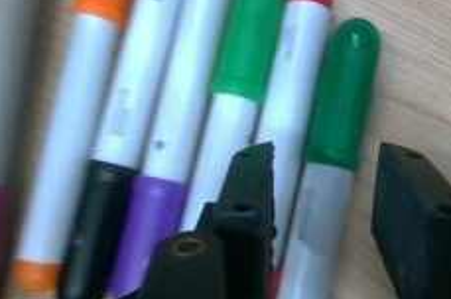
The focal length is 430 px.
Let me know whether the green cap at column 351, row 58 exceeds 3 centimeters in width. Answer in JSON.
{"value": false}

